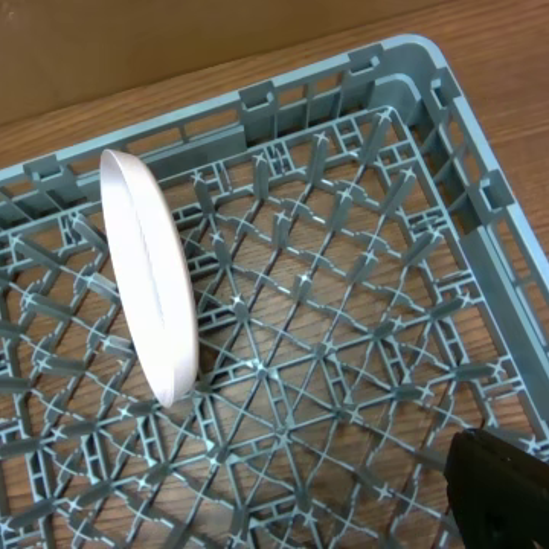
1. How far does the hand need to go straight ahead to be even with the grey rack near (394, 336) (centimetres)? Reply in plain English.
In the gripper's forward direction, the gap from the tips to the grey rack measures 30.3 cm.
2. Check: the grey rack lies to the left of the end effector? Return a boolean.
false
